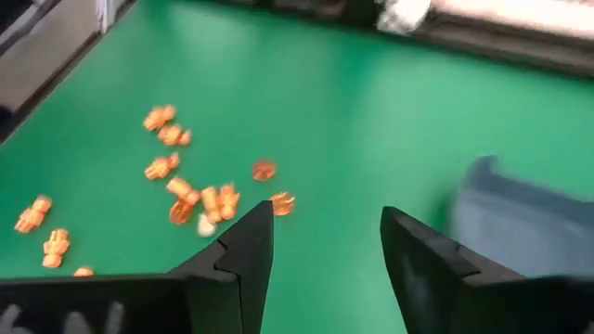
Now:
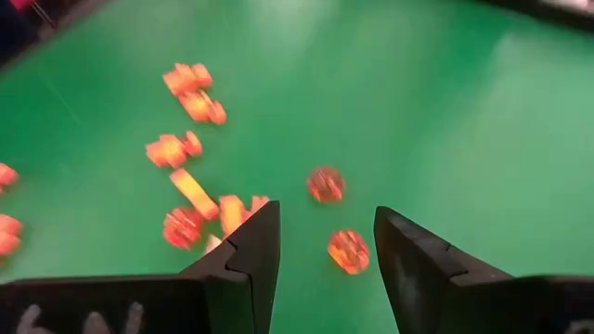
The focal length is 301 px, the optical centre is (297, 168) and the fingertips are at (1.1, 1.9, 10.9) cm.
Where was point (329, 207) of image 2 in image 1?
[267, 182]
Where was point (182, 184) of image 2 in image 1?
[174, 187]
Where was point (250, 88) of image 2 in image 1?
[204, 114]
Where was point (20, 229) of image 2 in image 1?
[68, 236]
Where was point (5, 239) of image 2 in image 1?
[61, 244]
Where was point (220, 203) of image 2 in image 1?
[201, 194]
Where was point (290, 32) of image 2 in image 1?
[224, 69]
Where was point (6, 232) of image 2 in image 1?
[62, 239]
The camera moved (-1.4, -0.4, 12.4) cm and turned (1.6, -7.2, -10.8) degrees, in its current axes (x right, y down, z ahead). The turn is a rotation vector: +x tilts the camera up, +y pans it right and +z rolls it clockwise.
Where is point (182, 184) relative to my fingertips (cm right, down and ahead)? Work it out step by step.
Same point in image 1: (174, 187)
Lens distortion: small
Corrected for the turn = (174, 187) rotated by (-1.6, 7.2, 10.8) degrees = (214, 175)
Disparity in x = 214 - 182 = 32 px
Pixels from centre = 214 - 297 = -83 px
Depth = (focal length × move right - pixels from centre × move ahead) / disparity = (301 × (-1.4) - (-83) × 12.4) / 32 = (-421.4 - (-1029.2)) / 32 = 607.8 / 32 = 19.0 cm
Right of the camera = (x - centre x) × depth / focal length = (182 - 297) × 19.0 / 301 = -7.3 cm
Down from the camera = (y - centre y) × depth / focal length = (184 - 168) × 19.0 / 301 = 1.0 cm
From the fingertips = (right, down, depth) - fingertips = (-7.3, 1.0, 19.0) - (1.1, 1.9, 10.9) = (-8.4, -0.9, 8.1) cm
Between the fingers? no
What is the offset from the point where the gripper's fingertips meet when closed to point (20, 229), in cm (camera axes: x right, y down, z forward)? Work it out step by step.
Same point in image 1: (68, 236)
Lens distortion: small
Corrected for the turn = (68, 236) rotated by (-1.6, 7.2, 10.8) degrees = (113, 201)
Disparity in x = 113 - 20 = 93 px
Pixels from centre = 113 - 297 = -184 px
Depth = (focal length × move right - pixels from centre × move ahead) / disparity = (301 × (-1.4) - (-184) × 12.4) / 93 = (-421.4 - (-2281.6)) / 93 = 1860.2 / 93 = 20.0 cm
Right of the camera ≈ -18.6 cm
Down from the camera ≈ 4.1 cm
From the fingertips = (right, down, depth) - fingertips = (-18.6, 4.1, 20.0) - (1.1, 1.9, 10.9) = (-19.7, 2.2, 9.1) cm
Between the fingers? no
